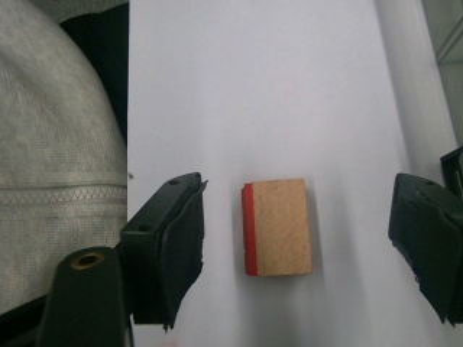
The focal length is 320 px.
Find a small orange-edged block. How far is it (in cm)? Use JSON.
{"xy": [275, 208], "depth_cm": 11.9}
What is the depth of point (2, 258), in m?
0.148
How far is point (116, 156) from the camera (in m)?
0.206
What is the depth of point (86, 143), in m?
0.195
